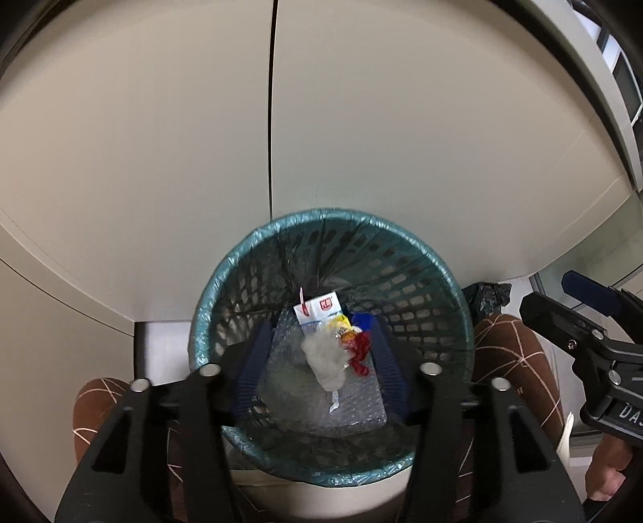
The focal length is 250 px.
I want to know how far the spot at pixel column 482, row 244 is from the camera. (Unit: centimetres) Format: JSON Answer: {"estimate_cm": 40.2}
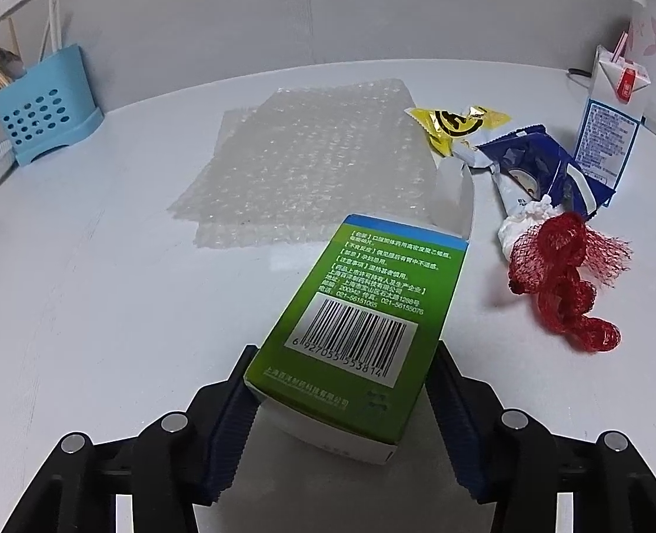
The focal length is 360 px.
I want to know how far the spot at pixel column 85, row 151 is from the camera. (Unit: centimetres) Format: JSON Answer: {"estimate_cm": 35.8}
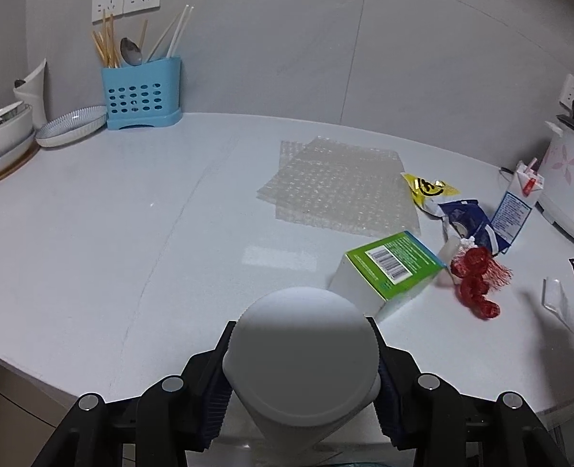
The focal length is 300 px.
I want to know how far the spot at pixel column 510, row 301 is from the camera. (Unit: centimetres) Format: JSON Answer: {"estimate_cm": 24.6}
